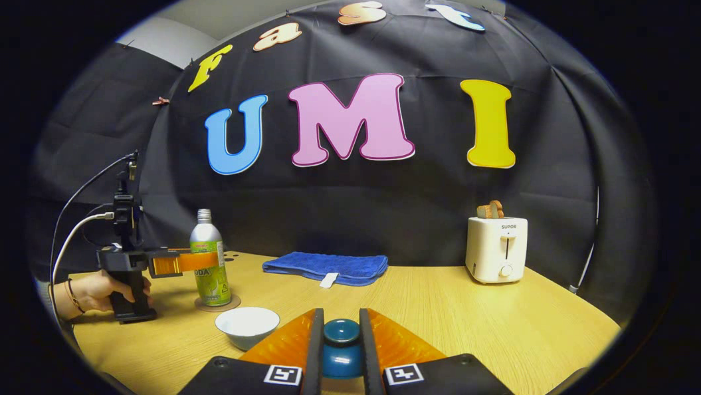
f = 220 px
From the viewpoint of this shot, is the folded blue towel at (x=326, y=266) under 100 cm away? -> Yes.
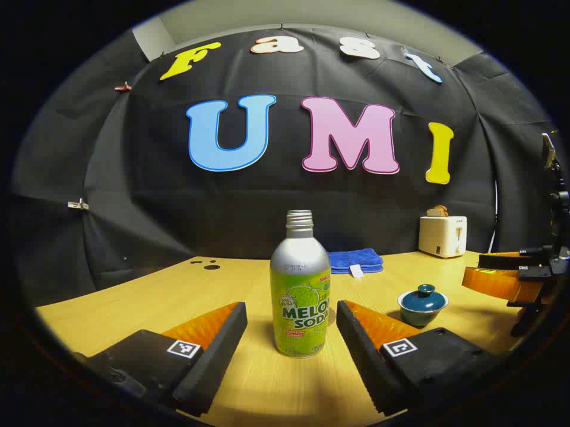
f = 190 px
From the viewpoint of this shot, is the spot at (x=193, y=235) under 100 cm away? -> Yes.
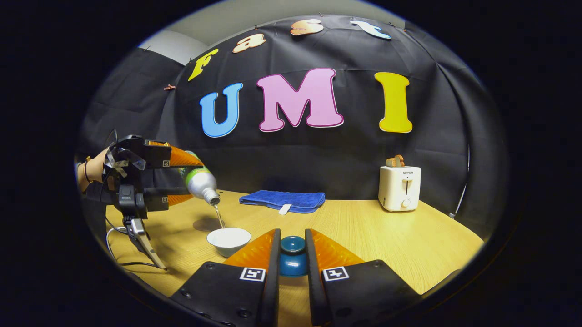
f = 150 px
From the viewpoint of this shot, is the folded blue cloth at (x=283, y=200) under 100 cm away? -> Yes.
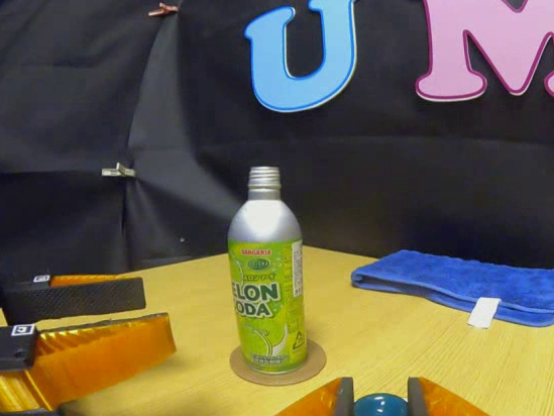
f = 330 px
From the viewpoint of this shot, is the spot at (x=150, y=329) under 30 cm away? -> Yes.
